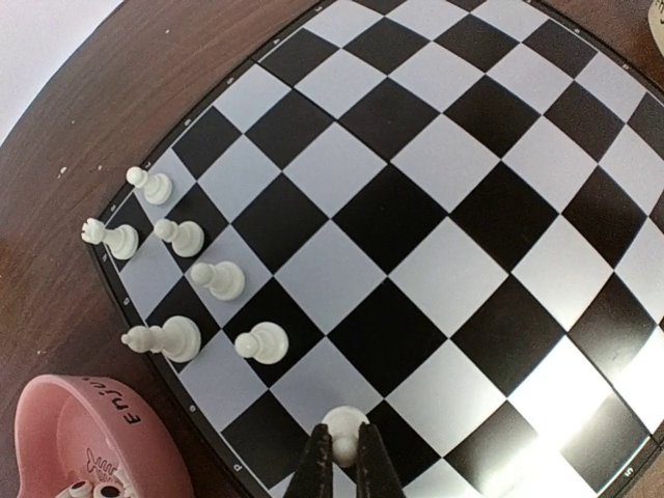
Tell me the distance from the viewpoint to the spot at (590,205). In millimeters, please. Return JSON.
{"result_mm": 114}
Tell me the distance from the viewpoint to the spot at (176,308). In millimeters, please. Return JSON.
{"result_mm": 144}
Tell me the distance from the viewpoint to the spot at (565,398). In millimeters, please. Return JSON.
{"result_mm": 103}
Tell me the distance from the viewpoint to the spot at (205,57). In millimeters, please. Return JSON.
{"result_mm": 196}
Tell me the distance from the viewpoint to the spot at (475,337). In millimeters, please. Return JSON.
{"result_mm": 116}
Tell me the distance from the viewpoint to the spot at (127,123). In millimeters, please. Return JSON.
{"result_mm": 201}
